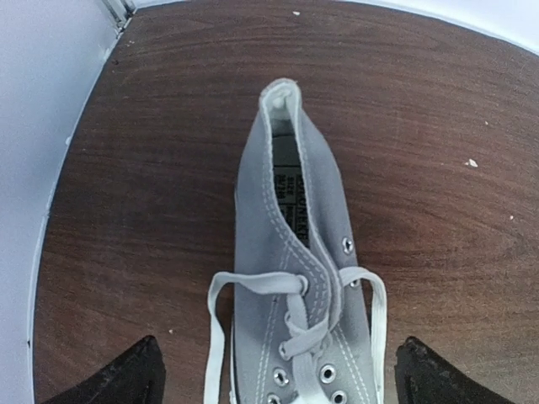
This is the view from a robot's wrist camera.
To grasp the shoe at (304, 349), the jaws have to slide right.
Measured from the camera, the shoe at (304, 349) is 0.11m away.
